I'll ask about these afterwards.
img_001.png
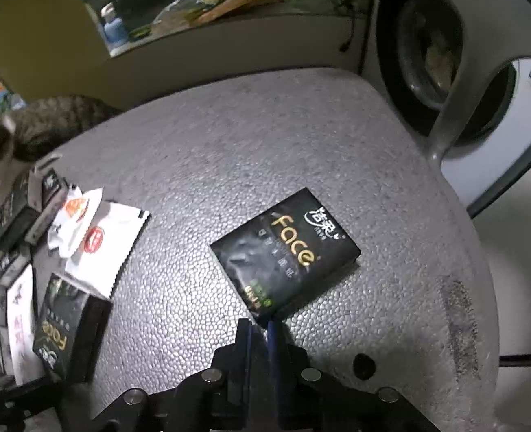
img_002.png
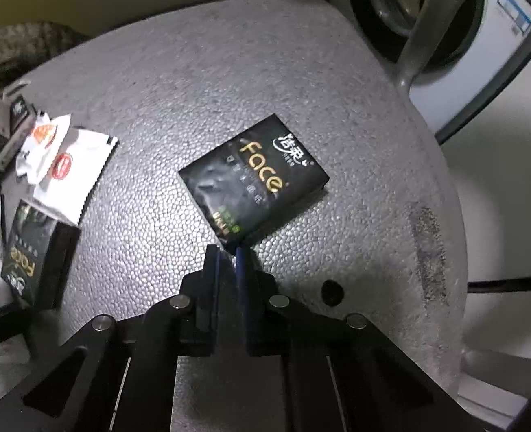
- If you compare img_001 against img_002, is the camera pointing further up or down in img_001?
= up
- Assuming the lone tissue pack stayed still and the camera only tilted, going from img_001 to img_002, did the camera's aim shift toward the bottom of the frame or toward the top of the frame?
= toward the bottom of the frame
